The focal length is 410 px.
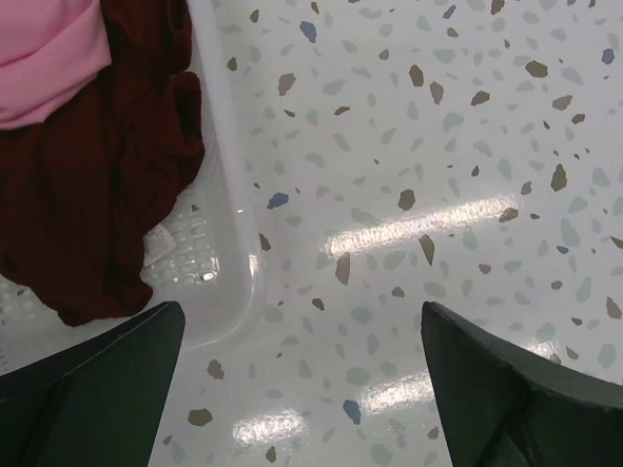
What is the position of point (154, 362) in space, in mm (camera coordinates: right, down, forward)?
(-47, 39, 123)

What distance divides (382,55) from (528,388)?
349 millimetres

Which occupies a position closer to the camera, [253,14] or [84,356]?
[84,356]

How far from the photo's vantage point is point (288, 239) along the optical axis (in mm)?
345

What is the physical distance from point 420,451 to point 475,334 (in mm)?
273

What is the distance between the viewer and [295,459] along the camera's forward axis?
326mm

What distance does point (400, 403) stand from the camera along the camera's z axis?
333mm

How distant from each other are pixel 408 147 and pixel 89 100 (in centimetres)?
25.1

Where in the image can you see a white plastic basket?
(228, 263)

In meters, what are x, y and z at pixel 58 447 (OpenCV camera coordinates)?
(-0.048, 0.041, 0.078)

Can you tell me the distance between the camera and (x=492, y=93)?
36.6 cm

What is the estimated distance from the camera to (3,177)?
0.288 m

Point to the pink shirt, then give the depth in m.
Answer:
[32,44], 0.277 m

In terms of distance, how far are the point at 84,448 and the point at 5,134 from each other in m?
0.286

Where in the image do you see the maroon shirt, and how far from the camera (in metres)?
(74, 187), 0.287 metres

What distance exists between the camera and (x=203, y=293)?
13.18 inches

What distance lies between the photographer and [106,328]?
0.303 metres

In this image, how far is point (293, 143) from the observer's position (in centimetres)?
35.4

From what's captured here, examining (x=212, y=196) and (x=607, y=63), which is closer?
(x=212, y=196)
